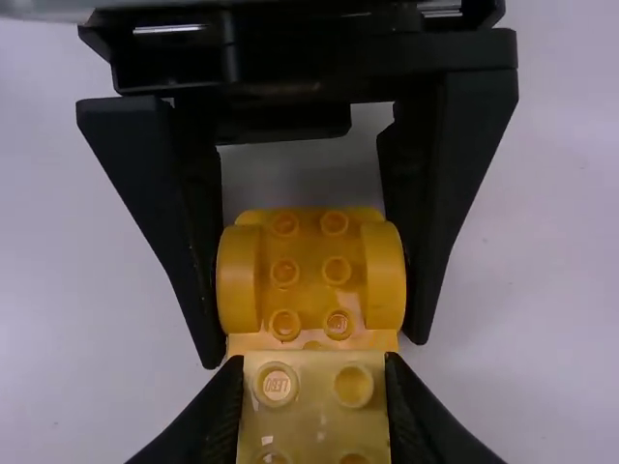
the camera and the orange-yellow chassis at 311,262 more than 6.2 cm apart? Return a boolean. true
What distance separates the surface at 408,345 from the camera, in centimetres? 13.1 cm
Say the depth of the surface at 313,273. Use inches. 4.3 in
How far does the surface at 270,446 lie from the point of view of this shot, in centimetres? 8.3 cm
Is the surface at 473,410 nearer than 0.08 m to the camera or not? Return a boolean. false
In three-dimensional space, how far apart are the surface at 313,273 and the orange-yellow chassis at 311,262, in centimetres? 0.3 cm
